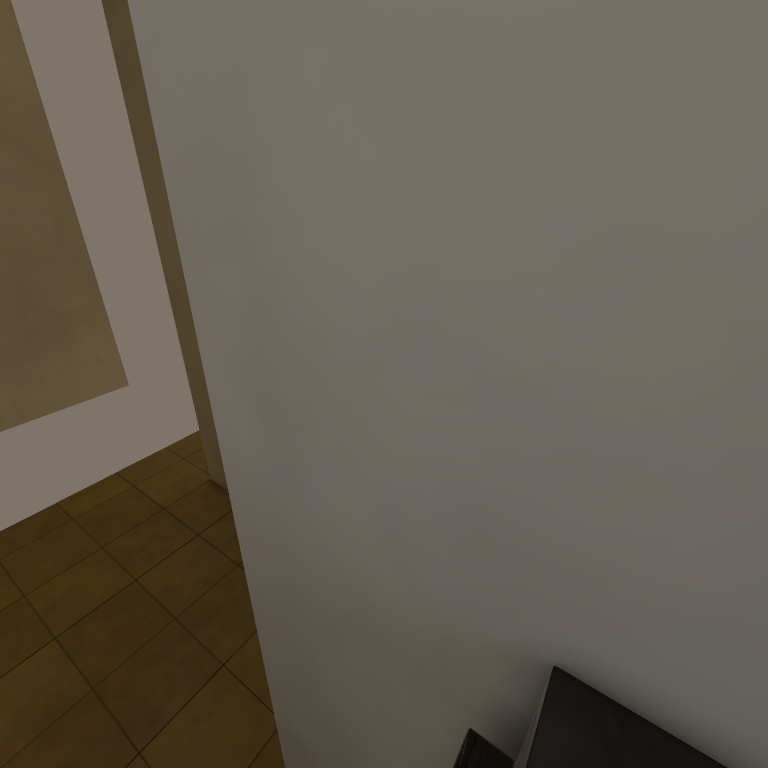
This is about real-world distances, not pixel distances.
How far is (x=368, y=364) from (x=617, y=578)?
0.698 ft

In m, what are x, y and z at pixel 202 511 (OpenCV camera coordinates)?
(-0.950, 0.668, 2.090)

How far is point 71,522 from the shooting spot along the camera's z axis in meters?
2.00

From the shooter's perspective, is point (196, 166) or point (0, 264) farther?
point (0, 264)

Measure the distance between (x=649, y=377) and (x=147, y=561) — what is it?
217.5cm

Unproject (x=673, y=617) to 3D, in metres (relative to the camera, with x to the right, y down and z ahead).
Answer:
(0.172, 0.139, 0.237)

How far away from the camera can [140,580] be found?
1730 millimetres

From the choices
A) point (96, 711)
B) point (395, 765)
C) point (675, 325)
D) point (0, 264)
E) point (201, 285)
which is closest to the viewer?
point (675, 325)

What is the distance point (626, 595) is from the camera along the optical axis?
0.25 meters

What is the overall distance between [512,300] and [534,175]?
0.06 meters

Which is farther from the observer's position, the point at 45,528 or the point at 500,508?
the point at 45,528

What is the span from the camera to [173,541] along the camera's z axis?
191.6 cm

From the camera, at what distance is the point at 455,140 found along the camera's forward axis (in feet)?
0.68

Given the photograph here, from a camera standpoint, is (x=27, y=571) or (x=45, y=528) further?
(x=45, y=528)

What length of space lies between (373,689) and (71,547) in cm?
203.8

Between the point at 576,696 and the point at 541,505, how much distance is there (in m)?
0.15

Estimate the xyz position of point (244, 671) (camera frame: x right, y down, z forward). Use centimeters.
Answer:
(-49.8, 102.5, 142.4)

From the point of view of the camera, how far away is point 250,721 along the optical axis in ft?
4.25

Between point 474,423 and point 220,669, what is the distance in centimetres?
166.1

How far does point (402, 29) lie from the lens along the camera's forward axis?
200 millimetres

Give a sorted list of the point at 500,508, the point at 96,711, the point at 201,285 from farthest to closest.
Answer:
1. the point at 96,711
2. the point at 201,285
3. the point at 500,508

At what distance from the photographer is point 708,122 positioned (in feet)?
0.50

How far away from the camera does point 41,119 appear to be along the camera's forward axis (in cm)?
242.2
